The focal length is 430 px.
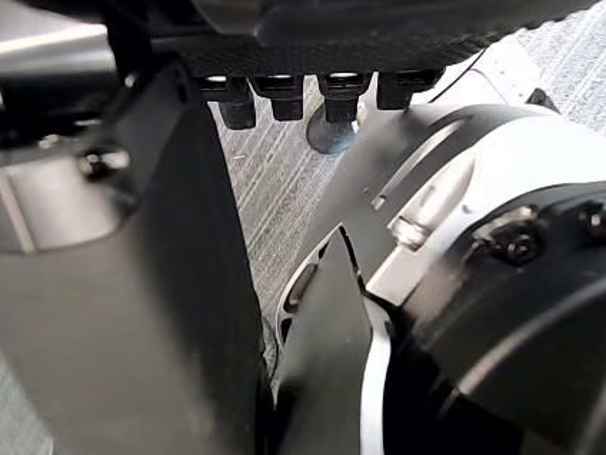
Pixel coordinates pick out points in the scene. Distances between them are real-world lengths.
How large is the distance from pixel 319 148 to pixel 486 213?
53.5cm

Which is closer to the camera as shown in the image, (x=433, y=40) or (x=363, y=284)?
(x=433, y=40)

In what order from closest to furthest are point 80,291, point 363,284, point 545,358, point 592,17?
point 80,291, point 545,358, point 363,284, point 592,17

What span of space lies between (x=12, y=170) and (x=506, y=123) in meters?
0.107

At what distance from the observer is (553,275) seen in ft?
0.257

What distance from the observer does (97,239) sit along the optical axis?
4.2 cm

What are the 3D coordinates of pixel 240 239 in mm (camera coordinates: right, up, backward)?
(-11, -2, -75)

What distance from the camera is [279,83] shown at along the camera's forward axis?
0.368ft

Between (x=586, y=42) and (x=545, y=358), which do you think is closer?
(x=545, y=358)

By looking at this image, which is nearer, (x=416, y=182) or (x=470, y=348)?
(x=470, y=348)

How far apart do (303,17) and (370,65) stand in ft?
0.161

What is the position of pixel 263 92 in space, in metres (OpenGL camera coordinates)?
(-0.011, 0.038, -0.120)

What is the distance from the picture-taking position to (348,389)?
82 millimetres

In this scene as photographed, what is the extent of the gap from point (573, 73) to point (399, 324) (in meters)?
0.636

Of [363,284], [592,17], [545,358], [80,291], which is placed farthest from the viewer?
[592,17]

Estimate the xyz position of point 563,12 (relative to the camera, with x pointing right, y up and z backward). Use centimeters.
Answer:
(3.3, 2.7, -5.3)

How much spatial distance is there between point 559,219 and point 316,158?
0.562 m

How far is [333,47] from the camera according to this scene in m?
0.084

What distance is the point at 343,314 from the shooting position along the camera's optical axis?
0.101 meters

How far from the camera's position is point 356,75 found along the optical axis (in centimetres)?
11.1

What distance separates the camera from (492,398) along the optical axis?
7.6 cm

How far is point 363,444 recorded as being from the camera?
7.0 centimetres

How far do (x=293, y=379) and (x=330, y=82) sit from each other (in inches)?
3.01
